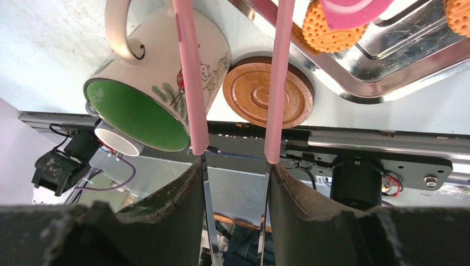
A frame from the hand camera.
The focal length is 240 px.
Horizontally speaking, does the orange pastry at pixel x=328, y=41 need to move left or right to be in the middle of the image?
=> left
The grey rectangular metal tray at pixel x=408, y=52 is the target. Which way does the orange pastry have to move in the image to reach it, right or left?
=> right
Will moving the gripper forward by 5 centimetres undershoot the orange pastry at the fingertips?
=> yes
